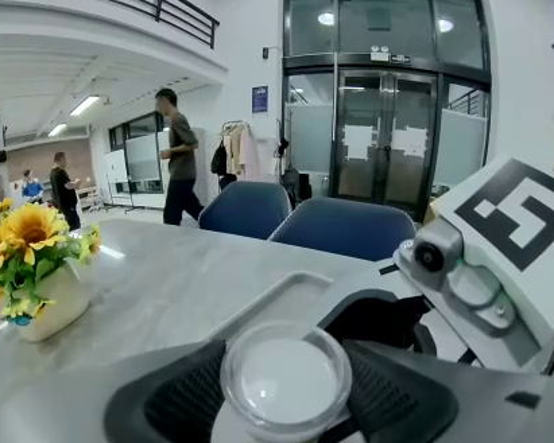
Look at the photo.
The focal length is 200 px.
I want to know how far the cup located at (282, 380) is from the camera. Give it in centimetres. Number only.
7.1
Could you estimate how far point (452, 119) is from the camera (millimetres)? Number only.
2523
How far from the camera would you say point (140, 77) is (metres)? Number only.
2.824
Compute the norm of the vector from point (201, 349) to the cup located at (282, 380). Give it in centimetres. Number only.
3.7
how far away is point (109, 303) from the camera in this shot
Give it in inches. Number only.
9.7
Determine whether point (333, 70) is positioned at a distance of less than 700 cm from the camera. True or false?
True.
